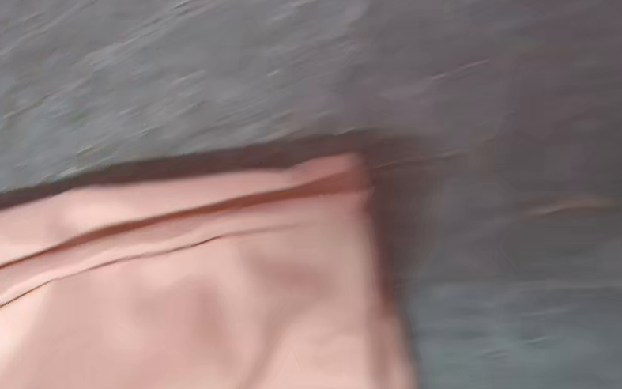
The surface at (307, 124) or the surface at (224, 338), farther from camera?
the surface at (307, 124)
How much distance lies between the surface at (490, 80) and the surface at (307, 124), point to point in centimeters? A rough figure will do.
approximately 8 centimeters
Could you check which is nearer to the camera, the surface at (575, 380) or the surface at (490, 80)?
the surface at (575, 380)
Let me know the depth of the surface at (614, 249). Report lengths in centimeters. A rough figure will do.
approximately 24 centimeters
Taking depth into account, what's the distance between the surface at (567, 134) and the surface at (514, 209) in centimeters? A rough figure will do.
approximately 4 centimeters
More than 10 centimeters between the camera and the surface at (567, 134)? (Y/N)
Y
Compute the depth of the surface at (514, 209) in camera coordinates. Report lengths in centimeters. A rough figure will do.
approximately 25 centimeters
